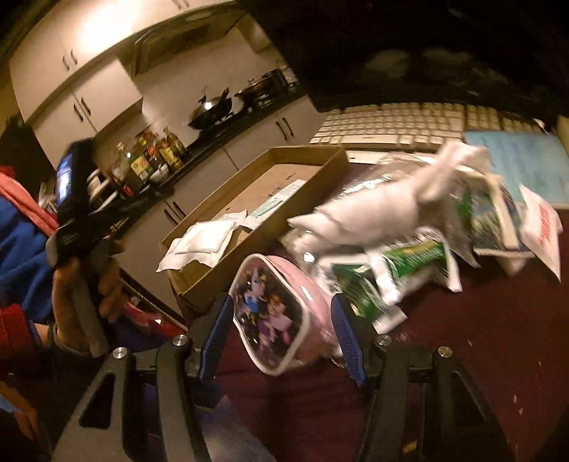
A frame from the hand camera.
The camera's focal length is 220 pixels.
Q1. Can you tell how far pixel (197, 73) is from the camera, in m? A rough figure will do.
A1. 1.10 m.

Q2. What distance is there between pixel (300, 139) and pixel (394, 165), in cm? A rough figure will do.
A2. 112 cm.

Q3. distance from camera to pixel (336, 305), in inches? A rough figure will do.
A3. 4 in.

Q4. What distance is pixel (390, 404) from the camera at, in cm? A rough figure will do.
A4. 5 cm.

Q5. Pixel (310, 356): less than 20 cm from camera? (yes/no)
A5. Yes.

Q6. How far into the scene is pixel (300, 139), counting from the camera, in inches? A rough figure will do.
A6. 48 in.

